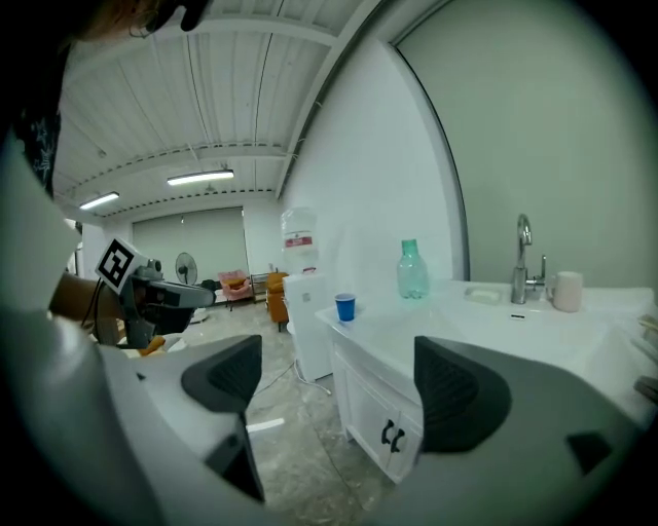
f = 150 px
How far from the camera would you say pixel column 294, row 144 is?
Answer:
Roughly 2.057 m
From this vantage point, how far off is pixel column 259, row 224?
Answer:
Roughly 3.954 m
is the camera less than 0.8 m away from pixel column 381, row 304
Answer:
Yes
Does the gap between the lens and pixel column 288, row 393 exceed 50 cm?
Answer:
Yes
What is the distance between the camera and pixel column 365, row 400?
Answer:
Roughly 0.357 m
